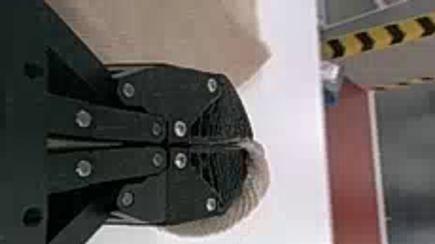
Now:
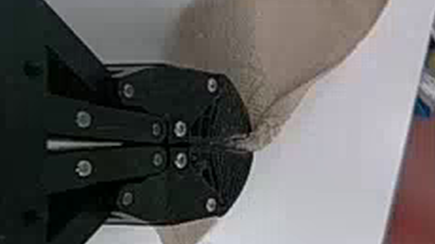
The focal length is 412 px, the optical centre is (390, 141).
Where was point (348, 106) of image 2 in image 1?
[254, 112]
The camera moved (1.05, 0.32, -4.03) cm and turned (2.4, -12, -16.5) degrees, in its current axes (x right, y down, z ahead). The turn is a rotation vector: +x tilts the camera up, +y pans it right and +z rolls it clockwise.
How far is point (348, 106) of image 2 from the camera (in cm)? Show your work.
Same point in image 1: (254, 112)
Lens distortion: small
Without the rotation = (254, 112) rotated by (-2.4, 12, 16.5) degrees = (355, 106)
Parallax in x = 355 - 348 = 7 px, too small to triangulate
Estimated depth ~ 52.9 cm
